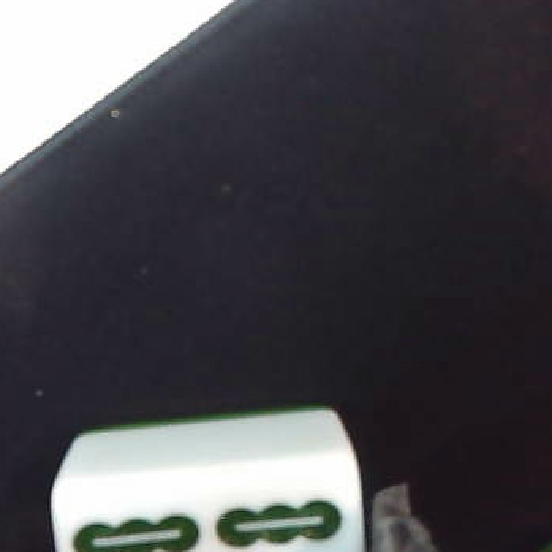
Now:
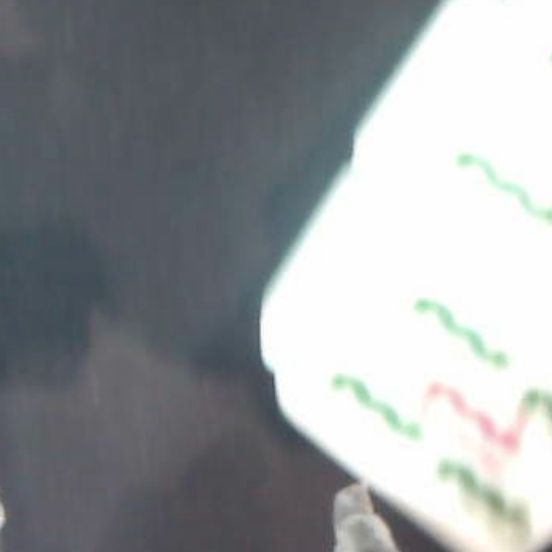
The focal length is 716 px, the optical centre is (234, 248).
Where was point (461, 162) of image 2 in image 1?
out of view
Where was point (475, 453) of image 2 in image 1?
out of view
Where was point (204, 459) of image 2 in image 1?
out of view
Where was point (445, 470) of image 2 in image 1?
out of view
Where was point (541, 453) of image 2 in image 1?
out of view
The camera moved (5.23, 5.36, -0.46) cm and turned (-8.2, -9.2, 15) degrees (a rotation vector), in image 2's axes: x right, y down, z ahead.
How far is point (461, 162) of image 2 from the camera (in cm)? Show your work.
Match in image 1: out of view, so can't triangulate
Depth ≈ 9.1 cm
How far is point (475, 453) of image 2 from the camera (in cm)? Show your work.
Match in image 1: out of view, so can't triangulate
Depth ≈ 10.5 cm
